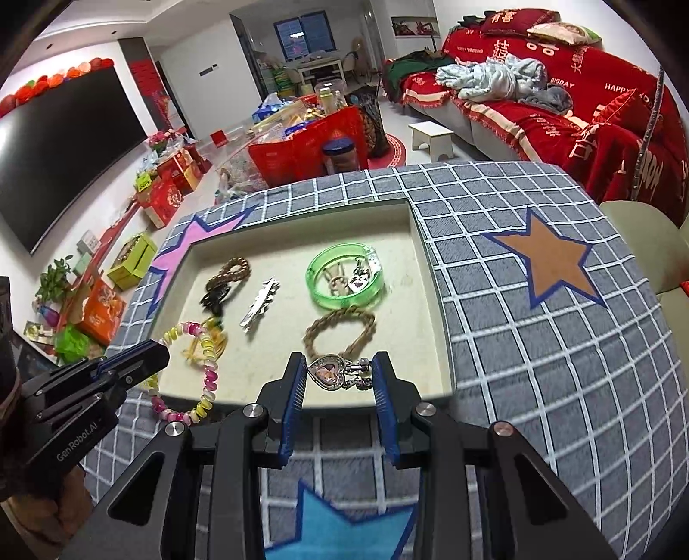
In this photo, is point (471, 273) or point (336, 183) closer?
point (471, 273)

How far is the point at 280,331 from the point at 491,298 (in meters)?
0.195

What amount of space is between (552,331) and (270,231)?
0.317 meters

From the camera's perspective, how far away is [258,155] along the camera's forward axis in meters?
0.663

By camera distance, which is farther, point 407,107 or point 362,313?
point 407,107

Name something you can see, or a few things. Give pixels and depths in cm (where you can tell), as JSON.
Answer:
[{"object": "translucent green plastic bangle", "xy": [346, 281]}, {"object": "braided tan rope ring", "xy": [340, 330]}, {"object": "silver toothed metal hair clip", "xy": [259, 305], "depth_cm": 25.7}, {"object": "silver heart-shaped pendant", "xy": [330, 371], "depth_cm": 12.4}, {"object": "shallow cream rectangular tray", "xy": [424, 276]}]

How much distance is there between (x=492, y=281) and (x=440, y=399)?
13.5 centimetres

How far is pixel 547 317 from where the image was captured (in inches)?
7.15

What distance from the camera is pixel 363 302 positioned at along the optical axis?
22.9 centimetres

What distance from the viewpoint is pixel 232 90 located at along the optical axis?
3.172m

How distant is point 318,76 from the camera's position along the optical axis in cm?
409.4

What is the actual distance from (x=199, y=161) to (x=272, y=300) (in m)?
2.812

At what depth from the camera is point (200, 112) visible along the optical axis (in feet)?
10.707

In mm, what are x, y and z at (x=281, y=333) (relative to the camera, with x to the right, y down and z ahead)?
(-51, 35, 235)

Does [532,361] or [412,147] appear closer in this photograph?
[532,361]

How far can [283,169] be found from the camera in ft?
2.201

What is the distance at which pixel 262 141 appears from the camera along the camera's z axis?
0.670 metres

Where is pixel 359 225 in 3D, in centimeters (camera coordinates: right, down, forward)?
(2.5, -7.7, 29.0)
